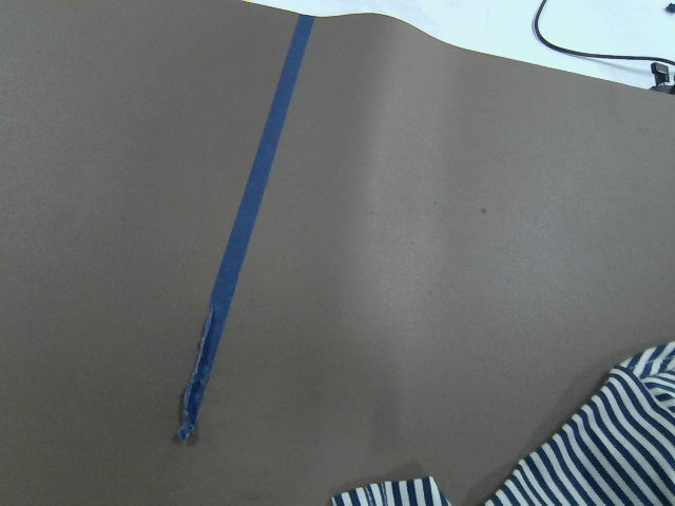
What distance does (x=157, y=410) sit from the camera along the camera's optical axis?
20.6cm

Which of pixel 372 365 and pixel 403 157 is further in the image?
pixel 403 157

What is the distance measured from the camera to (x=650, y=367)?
0.759 feet

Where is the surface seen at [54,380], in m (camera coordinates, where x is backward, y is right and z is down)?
(-0.208, -0.121, 0.053)

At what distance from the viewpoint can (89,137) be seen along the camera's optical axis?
10.22 inches

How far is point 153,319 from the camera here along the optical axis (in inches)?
8.76

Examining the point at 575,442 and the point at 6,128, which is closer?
the point at 575,442

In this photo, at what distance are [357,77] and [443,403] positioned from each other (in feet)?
0.629

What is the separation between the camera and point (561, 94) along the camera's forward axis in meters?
0.305

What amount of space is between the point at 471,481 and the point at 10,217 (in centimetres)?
24.5

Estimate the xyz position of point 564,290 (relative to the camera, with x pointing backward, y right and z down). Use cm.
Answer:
(-24.8, 11.5, 1.7)

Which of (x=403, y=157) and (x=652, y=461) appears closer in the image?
(x=652, y=461)

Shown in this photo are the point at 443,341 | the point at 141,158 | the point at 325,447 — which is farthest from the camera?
the point at 141,158

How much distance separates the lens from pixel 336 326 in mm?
229

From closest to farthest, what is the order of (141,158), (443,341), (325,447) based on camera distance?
(325,447)
(443,341)
(141,158)

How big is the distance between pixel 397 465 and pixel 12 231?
208 millimetres

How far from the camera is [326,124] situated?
277 mm

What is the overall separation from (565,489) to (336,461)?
0.326 feet

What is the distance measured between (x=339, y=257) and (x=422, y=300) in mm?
46

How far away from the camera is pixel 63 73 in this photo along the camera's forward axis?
27.5cm

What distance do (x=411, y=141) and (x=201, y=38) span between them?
0.142 m

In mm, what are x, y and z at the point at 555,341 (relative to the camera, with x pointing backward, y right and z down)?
(-236, 105, 41)

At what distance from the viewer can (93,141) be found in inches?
10.18
